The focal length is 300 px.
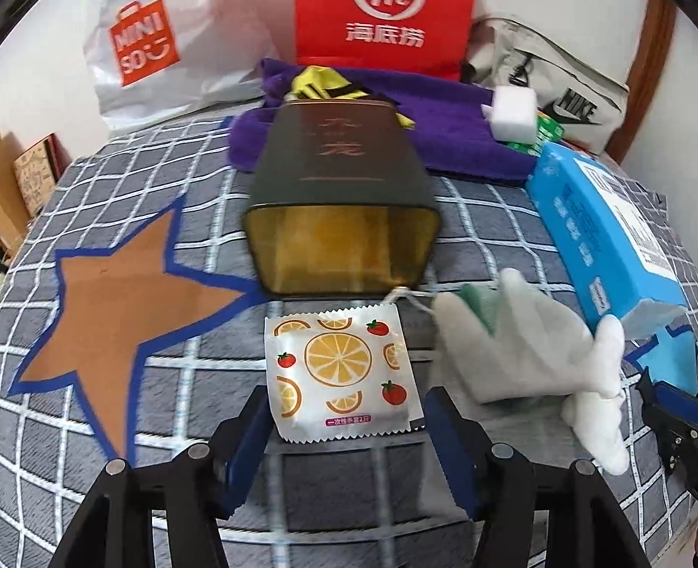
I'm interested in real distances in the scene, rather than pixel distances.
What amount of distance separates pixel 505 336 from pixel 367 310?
6.8 centimetres

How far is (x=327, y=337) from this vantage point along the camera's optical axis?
0.445 ft

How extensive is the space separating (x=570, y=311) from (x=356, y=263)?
114 mm

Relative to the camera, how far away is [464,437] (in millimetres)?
72

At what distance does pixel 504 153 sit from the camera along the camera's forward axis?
0.688 feet

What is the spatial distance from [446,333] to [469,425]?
0.196 ft

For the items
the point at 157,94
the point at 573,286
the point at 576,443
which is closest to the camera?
the point at 576,443

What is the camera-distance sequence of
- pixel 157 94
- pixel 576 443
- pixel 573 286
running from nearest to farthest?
1. pixel 576 443
2. pixel 573 286
3. pixel 157 94

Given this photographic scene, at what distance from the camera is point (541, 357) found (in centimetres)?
11.3

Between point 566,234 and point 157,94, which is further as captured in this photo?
point 157,94

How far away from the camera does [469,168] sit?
0.720ft

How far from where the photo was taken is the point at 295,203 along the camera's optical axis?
0.344ft

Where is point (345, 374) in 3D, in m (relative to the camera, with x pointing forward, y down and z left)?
(0.124, 0.038, 0.002)

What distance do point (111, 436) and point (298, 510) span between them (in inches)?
3.88

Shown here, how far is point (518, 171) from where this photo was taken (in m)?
0.221

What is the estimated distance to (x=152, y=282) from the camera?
152 mm

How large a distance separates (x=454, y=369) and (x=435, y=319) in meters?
0.026

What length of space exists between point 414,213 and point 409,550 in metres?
0.136

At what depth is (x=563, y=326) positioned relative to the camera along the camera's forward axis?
120 mm

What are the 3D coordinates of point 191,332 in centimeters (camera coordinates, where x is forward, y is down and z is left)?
(13.6, 2.3, 8.0)

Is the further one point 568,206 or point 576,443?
point 568,206

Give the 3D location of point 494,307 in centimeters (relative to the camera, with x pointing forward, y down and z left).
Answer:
(13.4, 1.0, -7.0)
